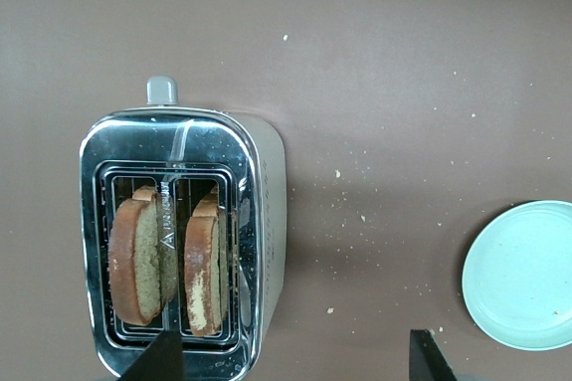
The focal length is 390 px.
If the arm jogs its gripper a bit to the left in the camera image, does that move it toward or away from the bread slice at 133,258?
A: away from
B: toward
B
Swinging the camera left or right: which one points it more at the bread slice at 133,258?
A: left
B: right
A
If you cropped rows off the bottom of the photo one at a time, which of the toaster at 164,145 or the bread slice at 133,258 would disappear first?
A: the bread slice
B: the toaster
A
